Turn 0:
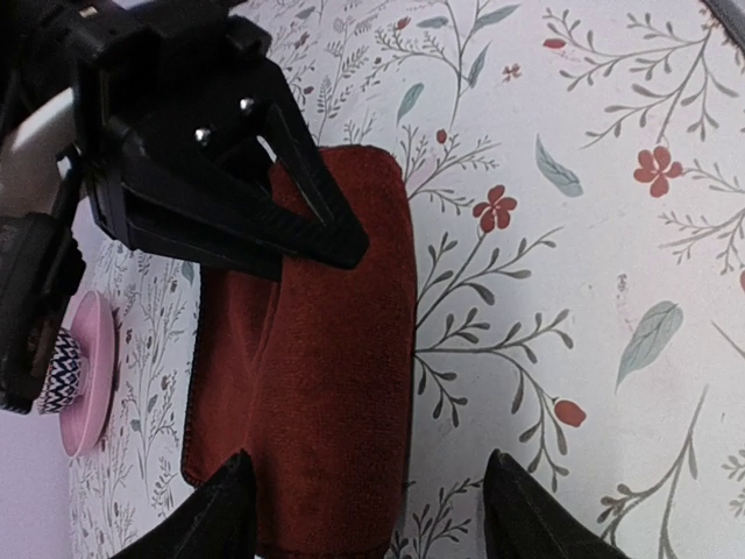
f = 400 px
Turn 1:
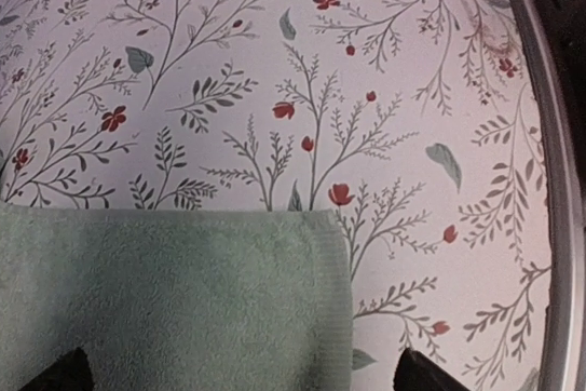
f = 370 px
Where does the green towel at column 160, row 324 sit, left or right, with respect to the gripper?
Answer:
Left.
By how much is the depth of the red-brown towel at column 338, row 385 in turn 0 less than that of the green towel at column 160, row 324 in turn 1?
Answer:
2.0in.
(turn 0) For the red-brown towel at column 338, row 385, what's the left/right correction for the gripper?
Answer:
Left by 0.4in.
